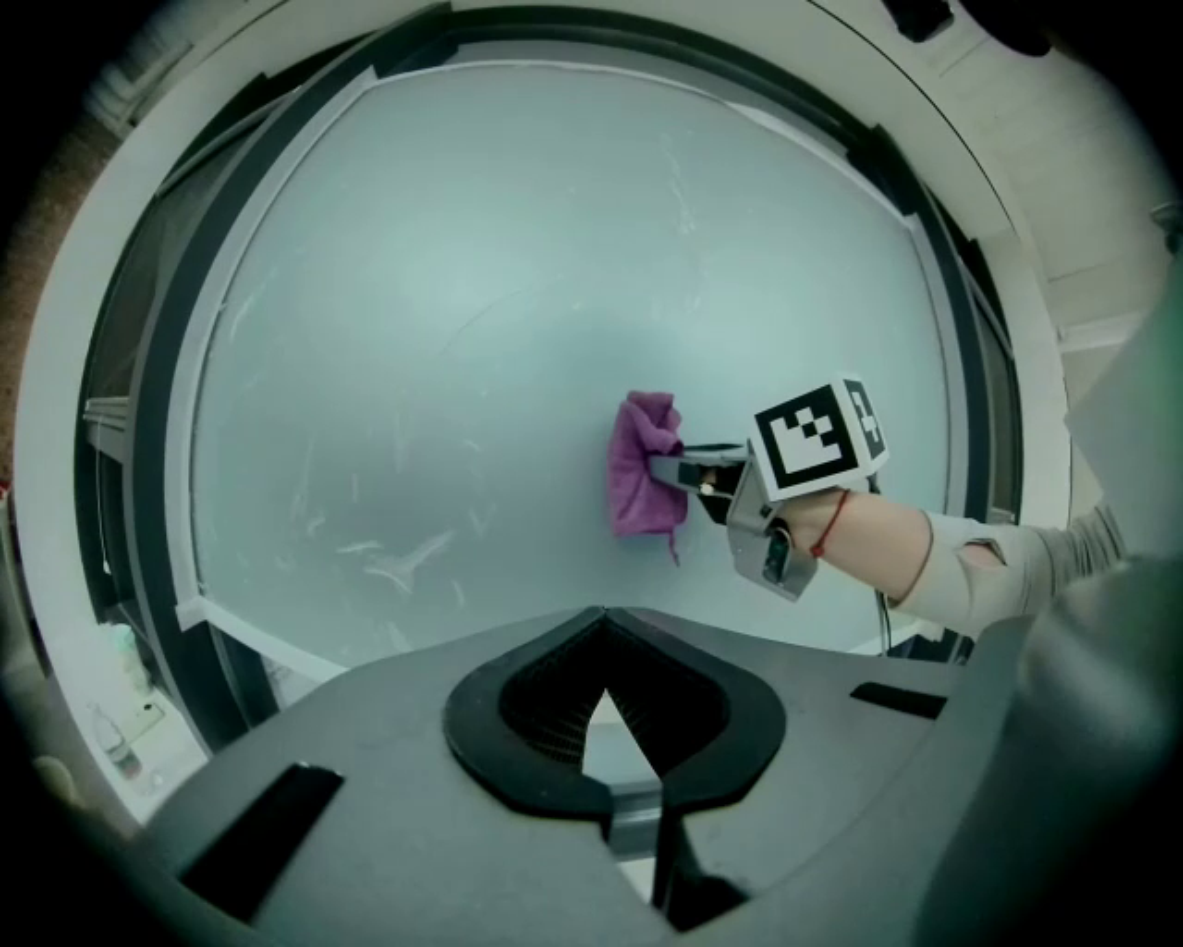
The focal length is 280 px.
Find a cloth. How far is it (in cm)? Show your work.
Position in the image: (642, 467)
Opposite edges: (646, 394), (646, 533)
Size in pixels = 533 - 394 = 139 px
Actual size ≈ 13.5 cm
Distance = focal length × actual size / size in pixels = 280 × 13.5 / 139 = 27.2 cm
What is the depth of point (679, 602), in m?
0.310
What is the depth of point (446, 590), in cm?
27.5
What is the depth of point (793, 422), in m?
0.147
